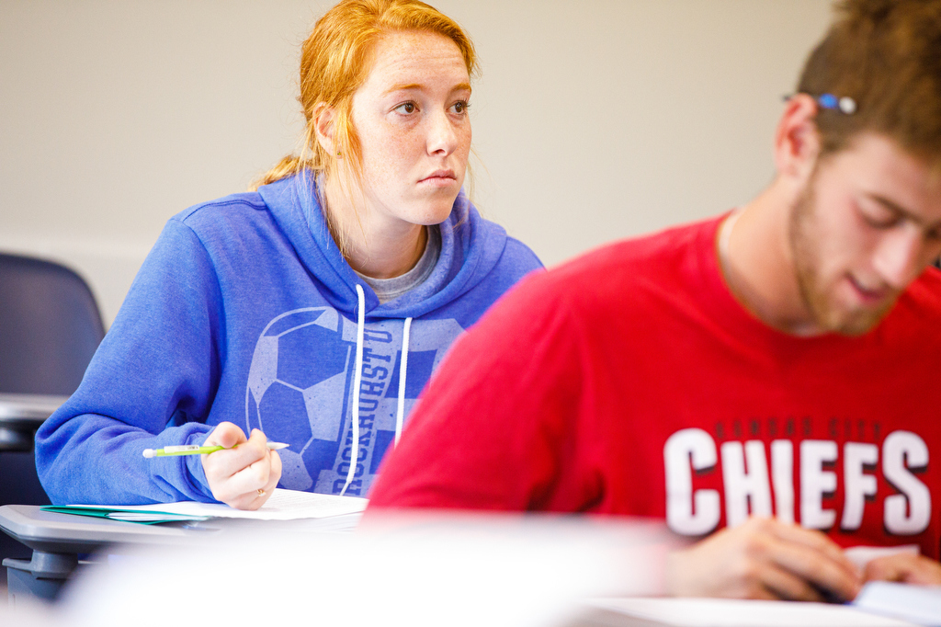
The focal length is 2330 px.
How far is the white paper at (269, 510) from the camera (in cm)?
232.6
